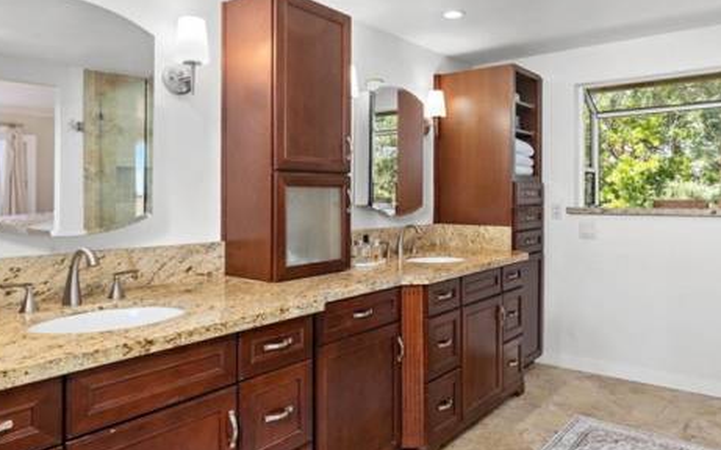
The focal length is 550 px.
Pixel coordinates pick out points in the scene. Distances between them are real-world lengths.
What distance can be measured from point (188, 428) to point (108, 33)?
1.50 metres

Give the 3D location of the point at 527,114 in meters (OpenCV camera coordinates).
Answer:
(1.25, -0.83, 4.06)

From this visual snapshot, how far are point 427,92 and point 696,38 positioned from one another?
177 cm

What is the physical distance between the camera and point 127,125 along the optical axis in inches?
87.5

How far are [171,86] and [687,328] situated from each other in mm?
3400

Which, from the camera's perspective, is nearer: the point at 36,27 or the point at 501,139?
the point at 36,27

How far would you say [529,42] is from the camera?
383 centimetres

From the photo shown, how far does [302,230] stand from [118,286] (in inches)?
33.3

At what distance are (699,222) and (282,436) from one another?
118 inches

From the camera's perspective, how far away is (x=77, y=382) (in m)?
1.35

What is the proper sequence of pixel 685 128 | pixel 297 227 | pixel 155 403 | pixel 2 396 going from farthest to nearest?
pixel 685 128
pixel 297 227
pixel 155 403
pixel 2 396

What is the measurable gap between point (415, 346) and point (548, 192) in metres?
2.05

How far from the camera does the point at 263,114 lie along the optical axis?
2389 millimetres

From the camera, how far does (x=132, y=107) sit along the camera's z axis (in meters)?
2.23

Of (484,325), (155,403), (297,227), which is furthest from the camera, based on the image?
(484,325)

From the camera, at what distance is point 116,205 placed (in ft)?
7.21

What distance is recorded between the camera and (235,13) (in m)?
2.49

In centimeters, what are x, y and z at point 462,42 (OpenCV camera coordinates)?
(72, -129, 384)

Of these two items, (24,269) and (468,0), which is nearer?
(24,269)

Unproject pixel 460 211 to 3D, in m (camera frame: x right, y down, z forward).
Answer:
(0.72, -0.10, 3.94)

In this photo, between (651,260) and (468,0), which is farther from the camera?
(651,260)

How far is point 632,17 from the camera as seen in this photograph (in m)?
3.23

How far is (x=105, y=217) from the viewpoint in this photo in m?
2.16
